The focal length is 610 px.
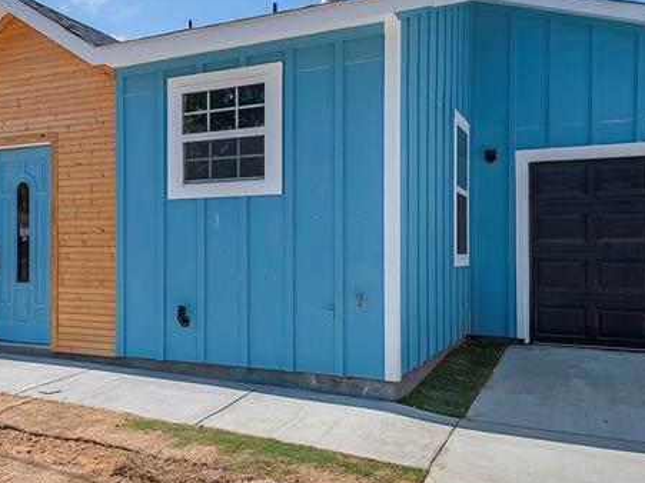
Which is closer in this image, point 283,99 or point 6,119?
point 283,99

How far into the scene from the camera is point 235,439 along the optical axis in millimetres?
4057

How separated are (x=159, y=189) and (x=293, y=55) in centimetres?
181

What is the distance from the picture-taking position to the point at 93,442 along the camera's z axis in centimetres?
387

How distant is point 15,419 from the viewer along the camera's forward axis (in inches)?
167

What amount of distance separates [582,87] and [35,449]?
686 cm

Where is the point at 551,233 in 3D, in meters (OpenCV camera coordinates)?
(2.56, -0.10, 7.72)

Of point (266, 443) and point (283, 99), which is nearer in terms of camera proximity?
point (266, 443)

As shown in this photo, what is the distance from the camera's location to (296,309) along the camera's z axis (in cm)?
548

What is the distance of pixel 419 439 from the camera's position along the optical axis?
14.2 ft

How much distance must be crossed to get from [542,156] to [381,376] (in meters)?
3.85

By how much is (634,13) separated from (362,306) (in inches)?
178

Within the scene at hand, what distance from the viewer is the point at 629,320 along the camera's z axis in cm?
746

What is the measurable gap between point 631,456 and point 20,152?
625 centimetres

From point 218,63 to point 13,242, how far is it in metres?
3.20

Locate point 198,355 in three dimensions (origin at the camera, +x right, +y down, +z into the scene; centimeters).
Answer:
(-122, 108, 578)

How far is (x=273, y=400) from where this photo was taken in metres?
5.05

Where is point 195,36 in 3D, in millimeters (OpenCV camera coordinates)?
(-1219, -1923, 5587)

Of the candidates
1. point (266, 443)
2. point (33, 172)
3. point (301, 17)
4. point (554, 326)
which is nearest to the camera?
point (266, 443)

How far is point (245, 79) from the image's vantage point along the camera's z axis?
5.60 metres

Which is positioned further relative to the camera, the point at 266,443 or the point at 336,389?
the point at 336,389

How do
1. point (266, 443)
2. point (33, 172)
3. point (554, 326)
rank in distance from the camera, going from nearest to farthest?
point (266, 443), point (33, 172), point (554, 326)

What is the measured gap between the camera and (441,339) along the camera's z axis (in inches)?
259
